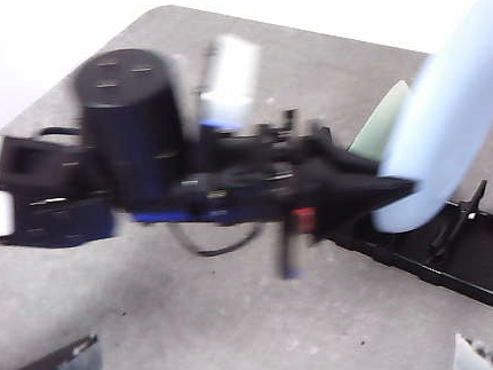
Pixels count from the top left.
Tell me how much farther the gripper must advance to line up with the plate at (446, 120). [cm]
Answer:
Around 26.1 cm forward.
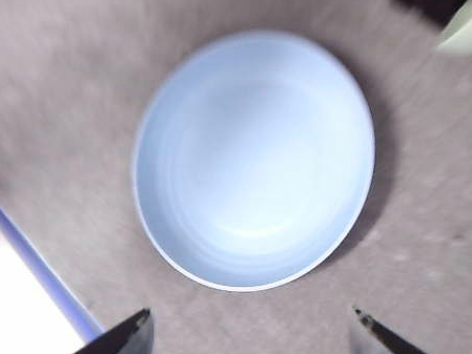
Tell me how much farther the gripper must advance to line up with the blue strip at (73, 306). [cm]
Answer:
Around 26.8 cm forward.
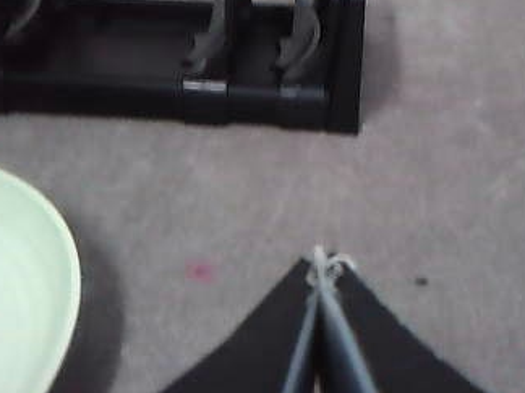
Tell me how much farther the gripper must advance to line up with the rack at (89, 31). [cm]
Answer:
Around 33.7 cm forward.
